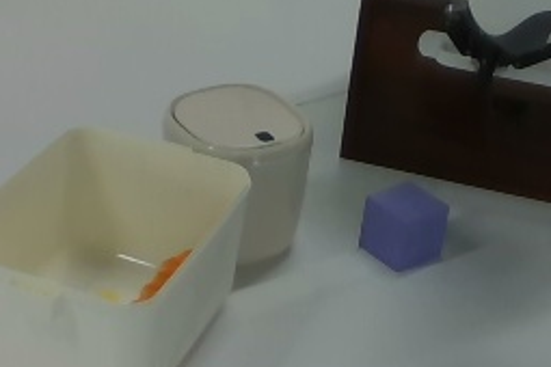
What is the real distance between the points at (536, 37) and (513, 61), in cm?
29.8
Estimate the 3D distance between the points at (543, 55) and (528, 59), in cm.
1.6
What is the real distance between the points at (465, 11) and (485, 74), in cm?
10.0
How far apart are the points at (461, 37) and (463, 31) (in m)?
0.007
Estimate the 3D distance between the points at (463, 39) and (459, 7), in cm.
3.7
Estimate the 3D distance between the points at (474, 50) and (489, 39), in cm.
3.6
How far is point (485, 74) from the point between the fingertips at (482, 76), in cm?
0.7
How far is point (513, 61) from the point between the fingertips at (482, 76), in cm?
4.9
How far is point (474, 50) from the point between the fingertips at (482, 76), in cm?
5.1
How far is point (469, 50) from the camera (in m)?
1.277
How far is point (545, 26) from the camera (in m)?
0.975
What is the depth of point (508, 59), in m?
1.276
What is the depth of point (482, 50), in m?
1.273
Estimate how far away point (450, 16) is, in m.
1.244
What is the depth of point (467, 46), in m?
1.272
